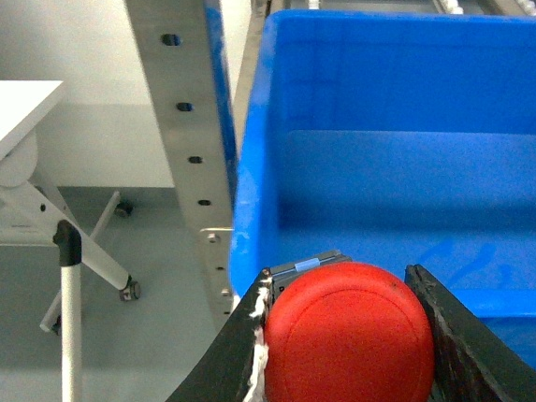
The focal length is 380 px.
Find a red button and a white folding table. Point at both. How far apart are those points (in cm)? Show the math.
Red button: at (347, 346), depth ≈ 7.5 cm
White folding table: at (24, 113), depth ≈ 67.0 cm
Difference in the image plane ≈ 54.2 cm
Depth difference = 67.0 - 7.5 = 59.5 cm
Straight-line distance = sqrt(difference in the image plane^2 + depth difference^2) = sqrt(54.2^2 + 59.5^2) = 80.5 cm
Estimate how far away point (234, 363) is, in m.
0.066
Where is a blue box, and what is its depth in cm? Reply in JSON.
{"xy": [420, 179], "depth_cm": 46.6}
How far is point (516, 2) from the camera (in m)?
0.822
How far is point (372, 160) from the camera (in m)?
0.478
